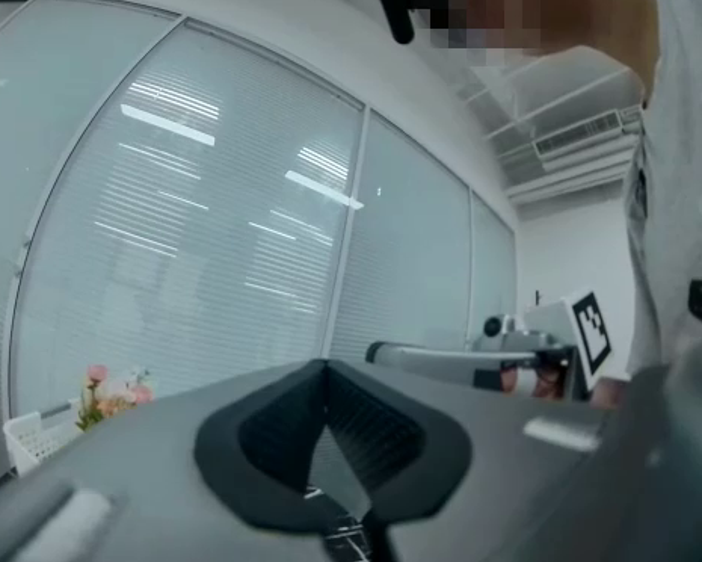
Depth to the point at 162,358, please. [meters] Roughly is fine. 0.58 meters
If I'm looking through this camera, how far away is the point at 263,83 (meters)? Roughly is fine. 0.77 meters
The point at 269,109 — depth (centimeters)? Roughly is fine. 79 centimeters
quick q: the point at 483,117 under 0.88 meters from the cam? No
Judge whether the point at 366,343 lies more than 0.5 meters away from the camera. Yes
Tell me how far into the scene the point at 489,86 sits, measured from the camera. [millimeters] 1488 millimeters
